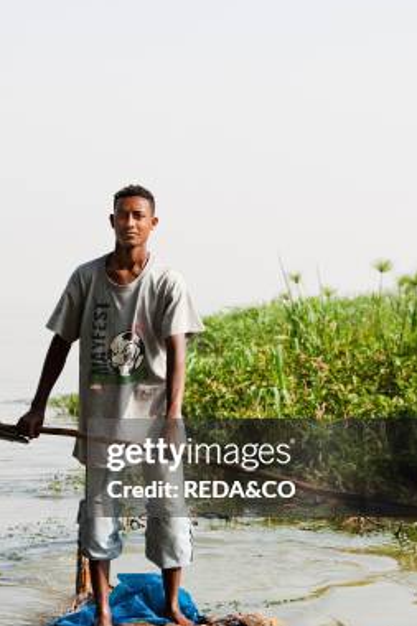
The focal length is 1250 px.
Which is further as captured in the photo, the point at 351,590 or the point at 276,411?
the point at 276,411

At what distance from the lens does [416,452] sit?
7.79 metres

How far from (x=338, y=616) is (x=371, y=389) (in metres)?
3.15

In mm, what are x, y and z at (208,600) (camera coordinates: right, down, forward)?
(0, 1432, 6238)

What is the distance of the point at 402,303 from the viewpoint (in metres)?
12.1

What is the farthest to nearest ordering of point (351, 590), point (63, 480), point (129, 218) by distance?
point (63, 480) → point (351, 590) → point (129, 218)

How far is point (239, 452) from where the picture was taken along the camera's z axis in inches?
333

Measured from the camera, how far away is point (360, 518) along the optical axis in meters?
7.82

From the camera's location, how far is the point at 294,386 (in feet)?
29.9

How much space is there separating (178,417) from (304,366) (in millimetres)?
5113

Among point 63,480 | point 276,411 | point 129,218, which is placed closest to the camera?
point 129,218

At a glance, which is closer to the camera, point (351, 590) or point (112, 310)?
point (112, 310)

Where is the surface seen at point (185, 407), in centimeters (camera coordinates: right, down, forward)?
(-17, 71, 940)

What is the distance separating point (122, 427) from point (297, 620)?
1.79 meters

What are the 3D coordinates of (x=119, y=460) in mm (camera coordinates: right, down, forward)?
(-325, 539, 4564)

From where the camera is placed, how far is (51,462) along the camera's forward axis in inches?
439

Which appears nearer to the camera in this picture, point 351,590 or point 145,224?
point 145,224

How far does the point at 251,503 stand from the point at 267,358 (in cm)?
178

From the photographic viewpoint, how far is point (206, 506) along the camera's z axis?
839 centimetres

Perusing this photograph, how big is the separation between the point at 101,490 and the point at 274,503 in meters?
3.81

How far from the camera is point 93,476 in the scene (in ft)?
15.2

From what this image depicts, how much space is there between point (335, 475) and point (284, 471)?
1.32ft

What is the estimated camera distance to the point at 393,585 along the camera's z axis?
6332mm
